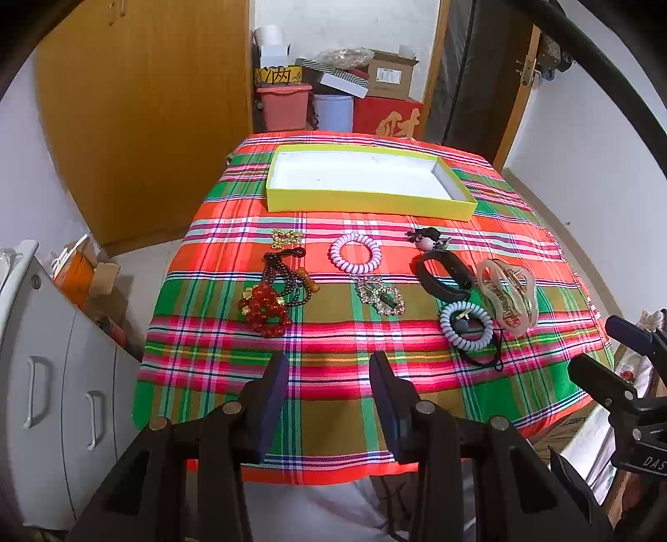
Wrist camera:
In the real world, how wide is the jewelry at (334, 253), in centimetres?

~5.2 cm

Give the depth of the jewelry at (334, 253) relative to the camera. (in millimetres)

~254 mm

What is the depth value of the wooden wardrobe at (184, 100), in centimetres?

~52.4 cm

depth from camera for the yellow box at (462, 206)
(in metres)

~0.300 m

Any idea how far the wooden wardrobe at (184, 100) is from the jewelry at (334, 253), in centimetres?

~76.1 cm

